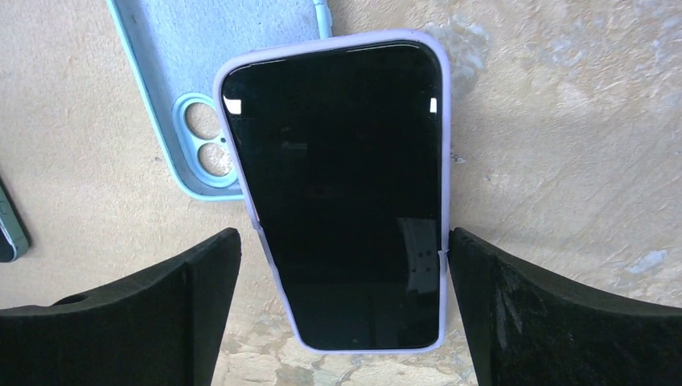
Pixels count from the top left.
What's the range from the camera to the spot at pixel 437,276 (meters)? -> 0.15 m
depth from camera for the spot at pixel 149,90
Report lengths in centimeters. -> 14 cm
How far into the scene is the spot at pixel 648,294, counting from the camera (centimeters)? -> 16 cm
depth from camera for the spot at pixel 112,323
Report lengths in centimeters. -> 7 cm
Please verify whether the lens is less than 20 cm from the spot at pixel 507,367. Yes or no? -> yes
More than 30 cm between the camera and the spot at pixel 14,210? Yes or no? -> no
